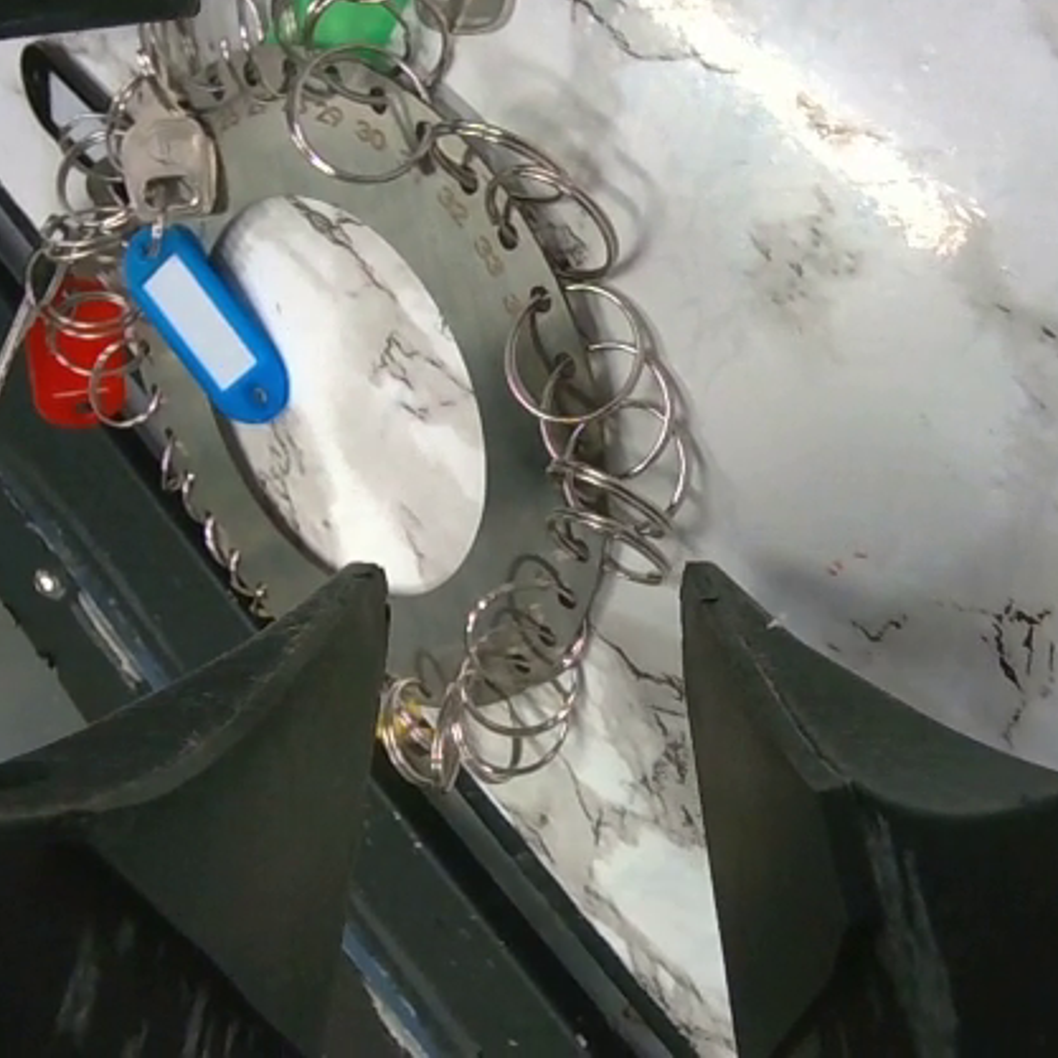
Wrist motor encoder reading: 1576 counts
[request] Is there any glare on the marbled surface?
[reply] Yes, there is a bright patch of glare on the marbled surface toward the upper right.
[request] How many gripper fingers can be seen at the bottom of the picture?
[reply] Two dark gripper fingers can be seen.
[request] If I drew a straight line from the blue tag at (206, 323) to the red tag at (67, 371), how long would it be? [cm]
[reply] 5.8 cm
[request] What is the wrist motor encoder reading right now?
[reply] The wrist motor encoder reads 1576 counts.
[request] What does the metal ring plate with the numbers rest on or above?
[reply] It lies over a white and grey marbled surface, with a dark metal bar also beneath part of it.
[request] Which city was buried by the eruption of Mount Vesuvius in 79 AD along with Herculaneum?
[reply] Pompeii was buried by that eruption.
